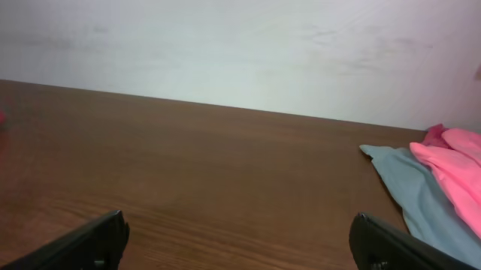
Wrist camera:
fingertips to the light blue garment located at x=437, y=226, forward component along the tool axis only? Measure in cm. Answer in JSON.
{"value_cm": 15.7}

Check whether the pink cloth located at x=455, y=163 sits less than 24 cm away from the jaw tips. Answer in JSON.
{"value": false}

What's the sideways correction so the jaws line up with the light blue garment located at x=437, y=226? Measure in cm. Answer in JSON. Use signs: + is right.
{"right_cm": 24.7}

